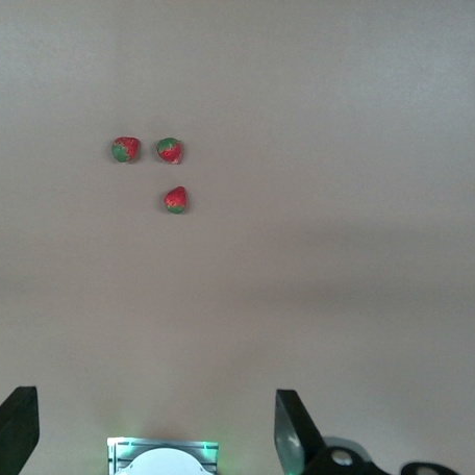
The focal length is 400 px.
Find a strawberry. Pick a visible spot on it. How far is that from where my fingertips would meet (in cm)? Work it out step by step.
Where the fingertips would meet: at (160, 398), depth ≈ 16.4 cm
Strawberry: at (125, 146), depth ≈ 53.4 cm
Ahead = object depth - fingertip depth = 53.4 - 16.4 = 37.0 cm
Right of the fingertips ≈ -7.1 cm
Down from the fingertips ≈ -19.9 cm
Total distance = √(ahead² + right² + down²) = √(37.0² + (-7.1)² + (-19.9)²) = 42.6 cm
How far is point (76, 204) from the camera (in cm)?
58.2
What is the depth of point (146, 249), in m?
0.602
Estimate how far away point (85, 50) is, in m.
0.518
